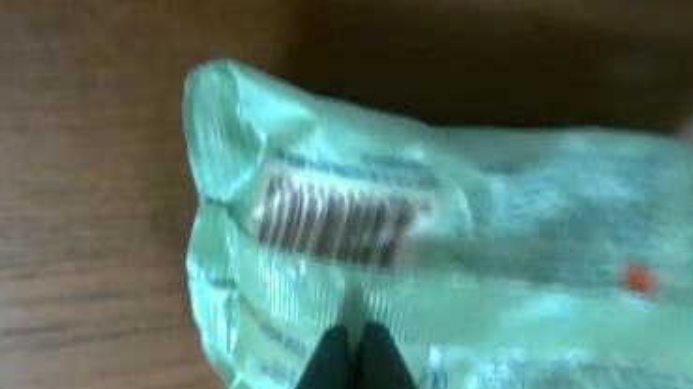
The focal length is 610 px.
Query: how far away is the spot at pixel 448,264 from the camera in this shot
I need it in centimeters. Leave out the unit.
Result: 10.0
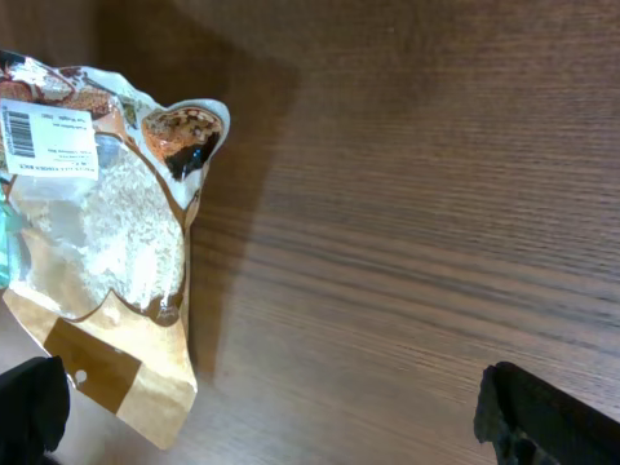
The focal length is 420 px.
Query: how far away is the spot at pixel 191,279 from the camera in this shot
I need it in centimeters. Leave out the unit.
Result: 24.8
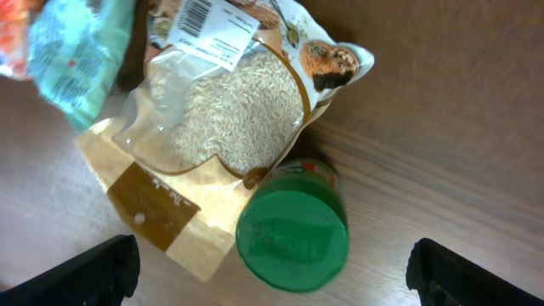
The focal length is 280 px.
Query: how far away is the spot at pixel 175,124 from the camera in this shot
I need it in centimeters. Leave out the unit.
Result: 22.0
